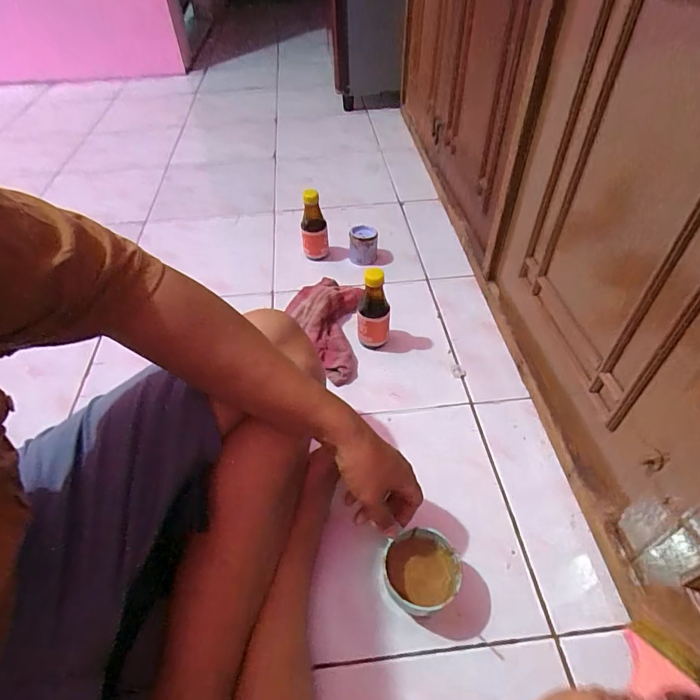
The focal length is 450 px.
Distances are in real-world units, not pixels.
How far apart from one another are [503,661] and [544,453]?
0.860ft

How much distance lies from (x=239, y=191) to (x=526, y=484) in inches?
45.39

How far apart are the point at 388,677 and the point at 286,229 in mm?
962

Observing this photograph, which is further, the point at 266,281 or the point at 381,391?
the point at 266,281

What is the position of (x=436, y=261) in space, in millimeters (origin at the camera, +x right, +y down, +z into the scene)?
(218, -221, 1119)

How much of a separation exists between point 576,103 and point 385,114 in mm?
1391

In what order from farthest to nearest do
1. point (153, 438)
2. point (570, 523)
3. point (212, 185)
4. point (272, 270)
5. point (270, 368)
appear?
point (212, 185), point (272, 270), point (570, 523), point (153, 438), point (270, 368)

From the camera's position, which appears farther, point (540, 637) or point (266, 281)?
point (266, 281)

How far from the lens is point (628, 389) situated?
48.4 cm

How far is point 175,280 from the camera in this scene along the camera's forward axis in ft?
1.232

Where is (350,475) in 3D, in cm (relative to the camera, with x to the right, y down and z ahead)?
(0.0, 12.3, 44.0)

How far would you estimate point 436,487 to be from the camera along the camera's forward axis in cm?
58.0

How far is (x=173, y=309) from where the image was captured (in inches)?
14.43

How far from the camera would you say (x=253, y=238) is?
114.6 cm

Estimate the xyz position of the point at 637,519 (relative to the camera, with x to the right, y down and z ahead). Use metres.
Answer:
(0.324, 0.191, 0.504)

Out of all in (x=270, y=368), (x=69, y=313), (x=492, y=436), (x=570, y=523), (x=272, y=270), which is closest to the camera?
(x=69, y=313)

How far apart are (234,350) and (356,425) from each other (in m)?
0.135

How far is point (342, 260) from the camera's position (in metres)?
0.958

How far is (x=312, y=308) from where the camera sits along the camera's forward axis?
30.72 inches

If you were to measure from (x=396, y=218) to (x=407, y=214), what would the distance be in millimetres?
31

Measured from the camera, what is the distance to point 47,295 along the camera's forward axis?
309mm

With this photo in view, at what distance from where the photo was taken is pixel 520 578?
20.04 inches

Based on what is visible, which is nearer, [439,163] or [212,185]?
[439,163]
